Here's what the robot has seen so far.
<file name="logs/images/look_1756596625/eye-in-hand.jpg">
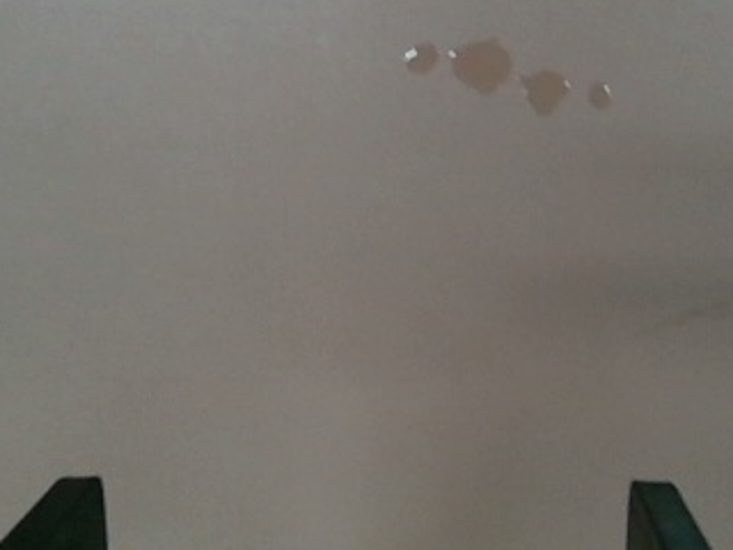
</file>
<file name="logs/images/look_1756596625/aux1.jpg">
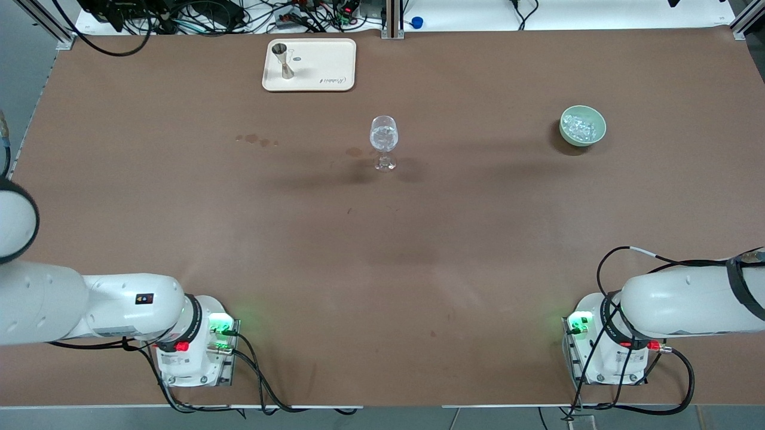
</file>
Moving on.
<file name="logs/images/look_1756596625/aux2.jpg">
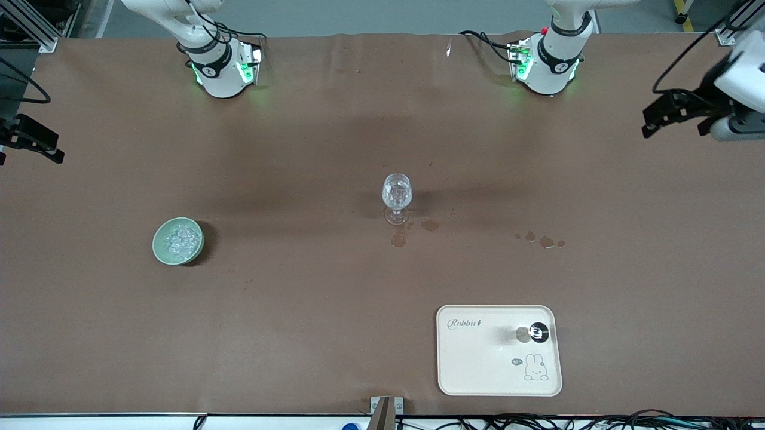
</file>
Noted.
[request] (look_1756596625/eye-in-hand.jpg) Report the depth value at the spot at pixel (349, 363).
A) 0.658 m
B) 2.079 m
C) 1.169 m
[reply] A
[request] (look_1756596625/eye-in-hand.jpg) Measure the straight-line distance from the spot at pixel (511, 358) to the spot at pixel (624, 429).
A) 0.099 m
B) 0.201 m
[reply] A
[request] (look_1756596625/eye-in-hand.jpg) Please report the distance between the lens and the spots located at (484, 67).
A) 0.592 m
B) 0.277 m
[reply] A
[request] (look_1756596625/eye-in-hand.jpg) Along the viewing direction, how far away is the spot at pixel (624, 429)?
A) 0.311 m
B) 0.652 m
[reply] B
